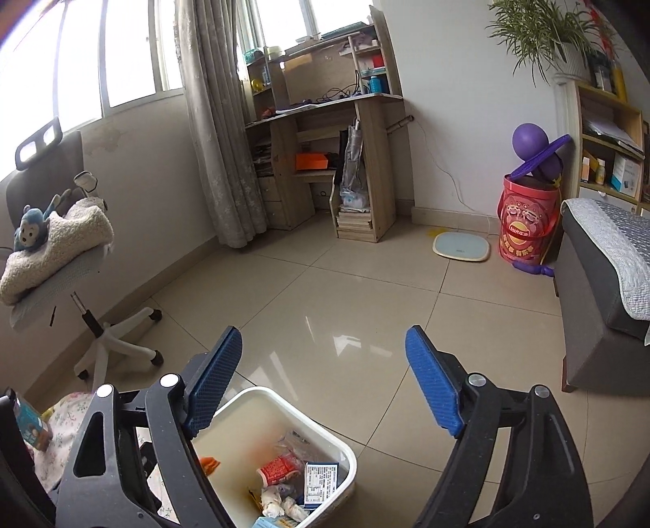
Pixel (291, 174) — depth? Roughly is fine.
1.49 m
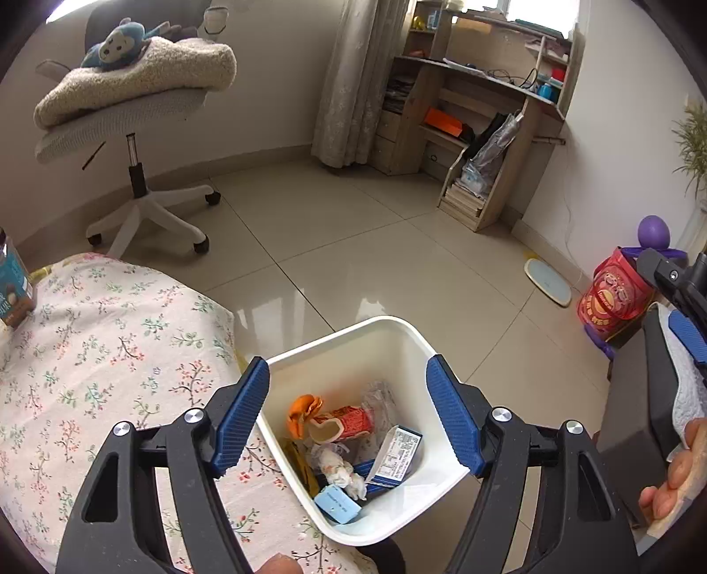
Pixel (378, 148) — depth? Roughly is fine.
1.37 m
